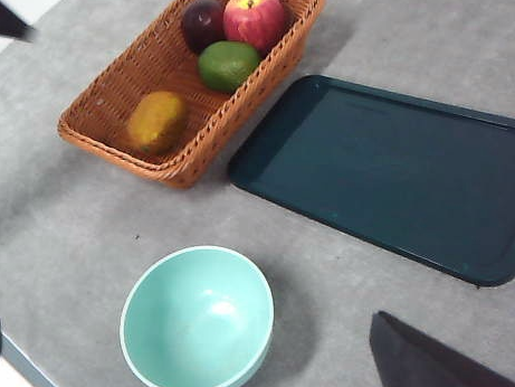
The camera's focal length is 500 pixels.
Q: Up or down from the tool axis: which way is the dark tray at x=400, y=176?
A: Down.
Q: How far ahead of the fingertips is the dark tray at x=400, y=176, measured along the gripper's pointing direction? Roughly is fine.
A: Around 33 centimeters.
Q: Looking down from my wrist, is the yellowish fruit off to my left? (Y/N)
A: Y.
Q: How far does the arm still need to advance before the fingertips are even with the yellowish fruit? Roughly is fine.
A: Around 42 centimeters.
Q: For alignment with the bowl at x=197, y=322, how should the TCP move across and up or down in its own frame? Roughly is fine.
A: Right 1 centimeter, then down 17 centimeters.
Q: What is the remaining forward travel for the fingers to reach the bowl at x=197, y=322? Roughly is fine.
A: Around 26 centimeters.
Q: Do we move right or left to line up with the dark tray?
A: Right.
